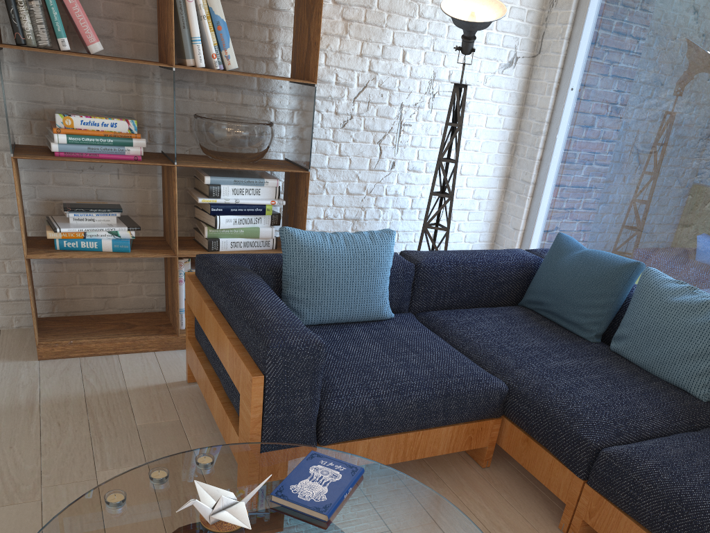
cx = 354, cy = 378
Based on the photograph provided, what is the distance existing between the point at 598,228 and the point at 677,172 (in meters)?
0.55

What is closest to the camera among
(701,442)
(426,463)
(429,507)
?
(429,507)

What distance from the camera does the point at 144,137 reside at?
3.03 metres

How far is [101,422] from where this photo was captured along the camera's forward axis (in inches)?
97.6

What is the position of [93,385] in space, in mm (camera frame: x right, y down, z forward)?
(-1185, 28, 2743)

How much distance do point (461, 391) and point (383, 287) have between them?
657mm

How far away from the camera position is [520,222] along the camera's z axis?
3.99 meters

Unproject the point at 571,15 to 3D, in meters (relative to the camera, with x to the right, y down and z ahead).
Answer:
(1.24, -2.08, 3.46)

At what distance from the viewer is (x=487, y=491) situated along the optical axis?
92.8 inches

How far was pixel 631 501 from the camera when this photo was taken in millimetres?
1864

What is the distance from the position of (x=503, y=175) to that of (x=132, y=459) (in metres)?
3.03

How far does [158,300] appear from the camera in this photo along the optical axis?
3428mm

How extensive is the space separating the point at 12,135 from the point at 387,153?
197 centimetres

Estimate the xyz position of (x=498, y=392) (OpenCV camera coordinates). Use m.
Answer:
(0.55, 0.05, 2.31)

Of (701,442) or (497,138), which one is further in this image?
(497,138)

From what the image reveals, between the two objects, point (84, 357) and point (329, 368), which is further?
point (84, 357)

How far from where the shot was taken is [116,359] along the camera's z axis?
2.99 metres

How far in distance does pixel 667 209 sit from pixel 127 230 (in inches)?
107

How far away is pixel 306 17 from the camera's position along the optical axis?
2.87m

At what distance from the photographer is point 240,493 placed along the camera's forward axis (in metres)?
1.52

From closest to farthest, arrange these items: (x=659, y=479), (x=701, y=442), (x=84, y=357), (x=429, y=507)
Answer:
1. (x=429, y=507)
2. (x=659, y=479)
3. (x=701, y=442)
4. (x=84, y=357)

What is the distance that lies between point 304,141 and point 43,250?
135 centimetres

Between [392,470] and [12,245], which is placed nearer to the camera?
[392,470]
